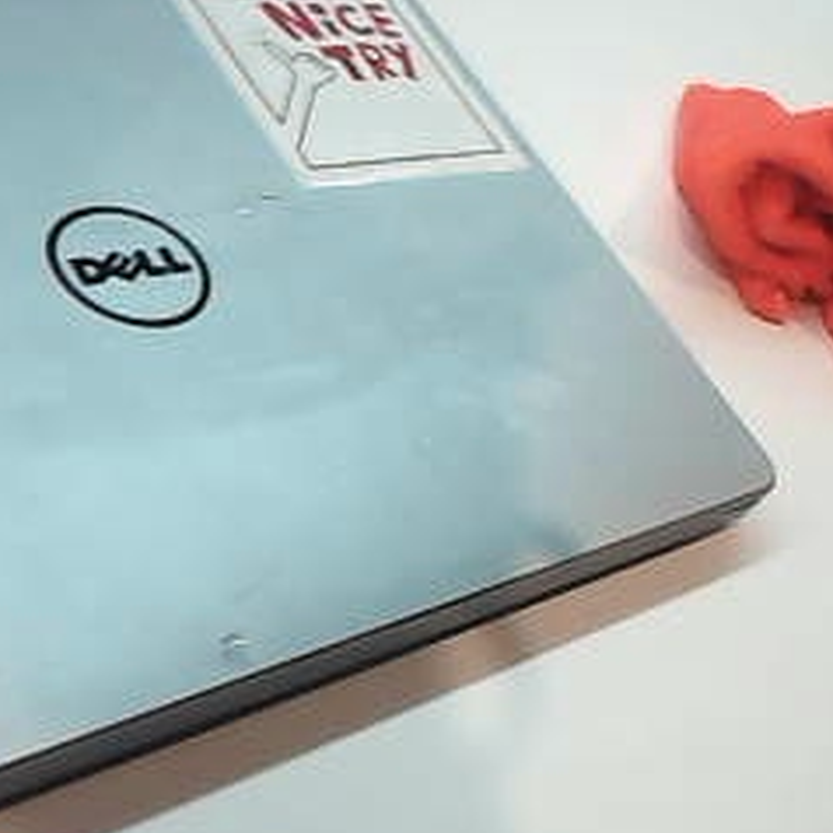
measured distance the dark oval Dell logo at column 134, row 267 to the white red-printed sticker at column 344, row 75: 0.127 meters
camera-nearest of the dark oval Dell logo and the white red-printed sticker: The dark oval Dell logo
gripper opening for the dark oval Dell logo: 0.040 meters
